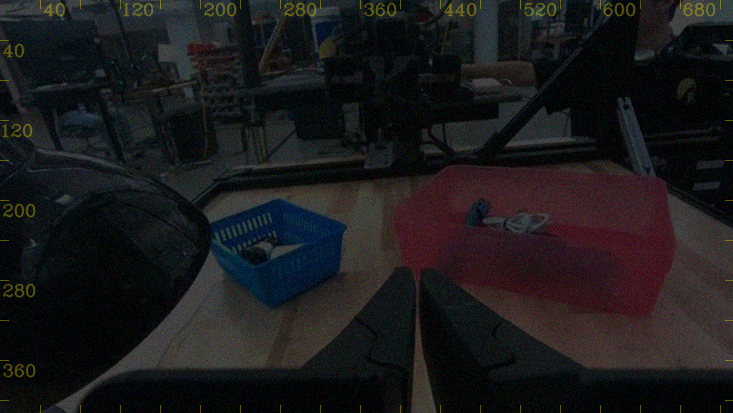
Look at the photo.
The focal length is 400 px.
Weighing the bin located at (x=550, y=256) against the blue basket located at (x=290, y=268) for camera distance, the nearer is the bin.
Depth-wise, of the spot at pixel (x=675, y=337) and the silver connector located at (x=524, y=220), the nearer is the spot at pixel (x=675, y=337).
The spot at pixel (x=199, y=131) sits 363.4 centimeters from the camera.
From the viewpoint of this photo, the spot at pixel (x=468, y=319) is 7.3 centimeters away.
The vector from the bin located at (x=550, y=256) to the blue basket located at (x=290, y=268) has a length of 27.1 centimeters.
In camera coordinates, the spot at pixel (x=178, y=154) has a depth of 359.7 centimeters.
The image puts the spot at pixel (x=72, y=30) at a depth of 335.7 centimeters.
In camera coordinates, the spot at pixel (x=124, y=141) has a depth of 373.3 centimeters.
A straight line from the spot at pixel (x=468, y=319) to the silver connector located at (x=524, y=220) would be 45.4 centimeters long.
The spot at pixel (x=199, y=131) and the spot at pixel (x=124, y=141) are 73.0 centimeters apart.
